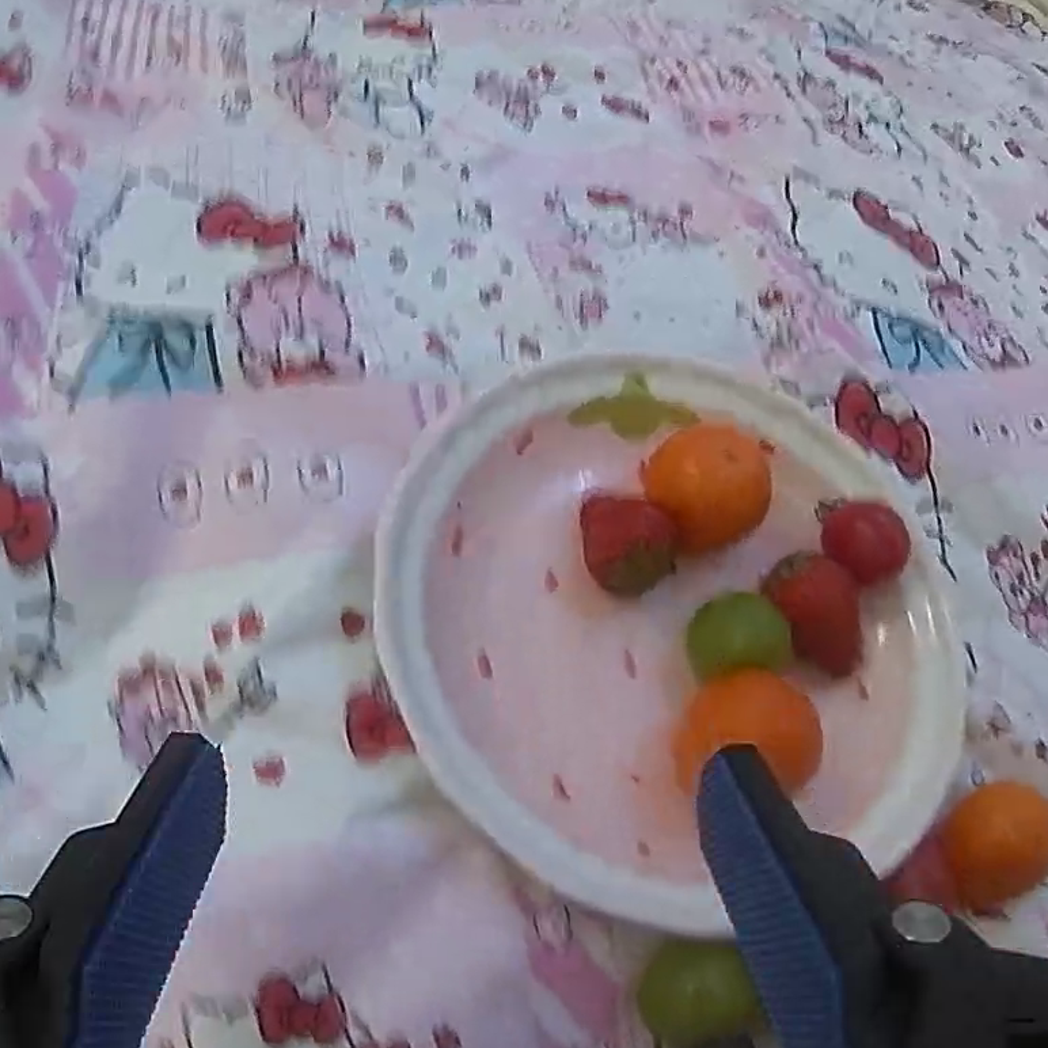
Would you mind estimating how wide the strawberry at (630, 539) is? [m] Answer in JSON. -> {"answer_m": 0.031}
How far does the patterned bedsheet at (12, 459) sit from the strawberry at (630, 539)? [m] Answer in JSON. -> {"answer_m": 0.194}
